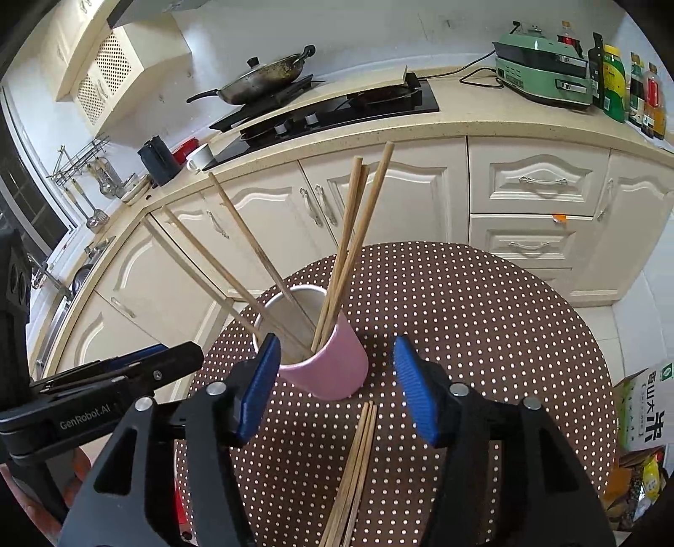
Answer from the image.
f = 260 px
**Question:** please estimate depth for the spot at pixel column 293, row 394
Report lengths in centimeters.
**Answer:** The camera is 28.3cm from the spot at pixel column 293, row 394.

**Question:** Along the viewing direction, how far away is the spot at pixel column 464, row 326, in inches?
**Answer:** Depth: 10.5in.

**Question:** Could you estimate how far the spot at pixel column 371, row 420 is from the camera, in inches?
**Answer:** Estimated at 9.2in.

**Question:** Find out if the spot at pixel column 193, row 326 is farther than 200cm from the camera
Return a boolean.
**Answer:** false

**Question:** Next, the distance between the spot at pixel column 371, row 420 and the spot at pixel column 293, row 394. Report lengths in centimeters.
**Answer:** Around 10.0cm.

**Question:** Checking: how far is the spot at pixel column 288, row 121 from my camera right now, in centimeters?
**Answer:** 64.4cm or so.

